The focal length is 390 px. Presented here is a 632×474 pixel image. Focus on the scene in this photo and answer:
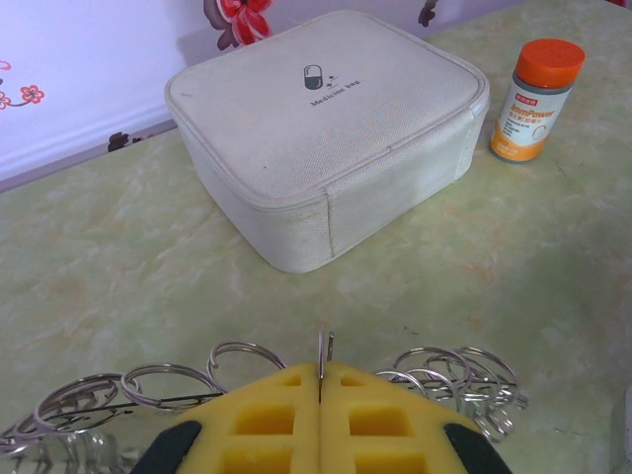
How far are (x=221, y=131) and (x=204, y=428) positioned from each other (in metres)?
0.299

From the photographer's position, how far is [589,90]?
0.478m

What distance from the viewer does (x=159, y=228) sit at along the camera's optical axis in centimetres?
39.2

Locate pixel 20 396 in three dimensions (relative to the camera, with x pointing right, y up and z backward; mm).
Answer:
(-229, -124, -298)

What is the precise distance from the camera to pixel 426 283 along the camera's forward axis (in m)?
0.332

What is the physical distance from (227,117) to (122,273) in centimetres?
17.4

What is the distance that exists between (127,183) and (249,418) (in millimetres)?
427

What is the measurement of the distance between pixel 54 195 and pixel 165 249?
0.558 ft

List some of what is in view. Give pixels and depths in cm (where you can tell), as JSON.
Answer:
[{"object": "keyring", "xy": [322, 357]}, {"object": "white square medicine case", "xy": [326, 128], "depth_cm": 32.2}, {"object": "orange-capped pill bottle", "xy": [536, 99], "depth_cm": 34.9}]

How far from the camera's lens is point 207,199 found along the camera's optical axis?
41.1cm

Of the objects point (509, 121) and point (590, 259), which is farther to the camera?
point (509, 121)

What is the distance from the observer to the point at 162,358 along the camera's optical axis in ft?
1.010

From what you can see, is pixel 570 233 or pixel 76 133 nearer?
pixel 570 233

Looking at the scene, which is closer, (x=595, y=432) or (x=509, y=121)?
(x=595, y=432)

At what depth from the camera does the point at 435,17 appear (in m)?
0.602

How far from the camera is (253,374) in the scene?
0.295m

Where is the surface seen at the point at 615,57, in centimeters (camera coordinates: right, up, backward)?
(40.3, 24.1, -51.7)

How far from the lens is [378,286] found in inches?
13.11
